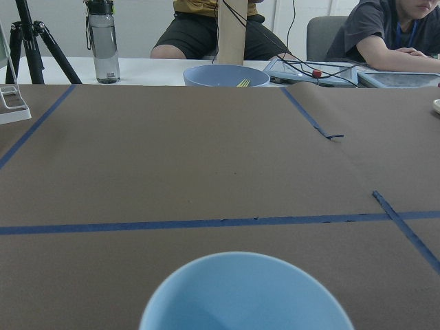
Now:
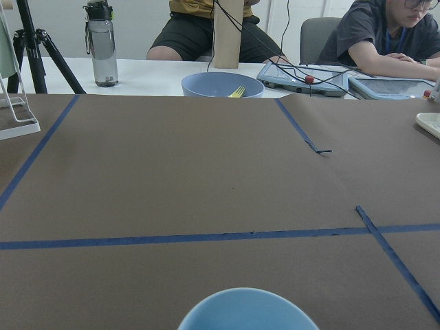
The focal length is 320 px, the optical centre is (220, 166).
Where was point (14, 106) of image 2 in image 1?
[5, 94]
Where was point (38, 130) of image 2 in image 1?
[29, 117]
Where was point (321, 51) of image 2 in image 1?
[328, 50]
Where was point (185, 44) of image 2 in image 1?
[189, 43]
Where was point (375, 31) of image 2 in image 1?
[384, 26]
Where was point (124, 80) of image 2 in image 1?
[125, 77]
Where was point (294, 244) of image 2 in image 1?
[304, 231]
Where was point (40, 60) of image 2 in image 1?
[38, 53]
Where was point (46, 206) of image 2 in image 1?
[28, 191]
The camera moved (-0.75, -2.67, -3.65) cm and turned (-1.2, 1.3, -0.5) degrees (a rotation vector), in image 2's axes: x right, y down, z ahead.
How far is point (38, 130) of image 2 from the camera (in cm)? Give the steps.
Match in image 1: (29, 117)
Lens distortion: small
Corrected for the turn = (29, 117) rotated by (1.2, -1.3, 0.5) degrees = (19, 108)
Shift in y = 108 − 130 = -22 px
Pixels from centre = 108 − 166 = -58 px
Depth = (focal length × move down − pixels from centre × move ahead) / shift = (320 × (-2.67) − (-58) × (-3.65)) / (-22) = (-854.4 − 211.7) / (-22) = -1066.1 / (-22) = 48.5 cm
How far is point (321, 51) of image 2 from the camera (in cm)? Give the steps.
Match in image 1: (328, 50)
Lens distortion: small
Corrected for the turn = (328, 50) rotated by (1.2, -1.3, 0.5) degrees = (322, 44)
Shift in y = 44 − 51 = -7 px, too small to triangulate
Estimated depth ≈ 166.7 cm
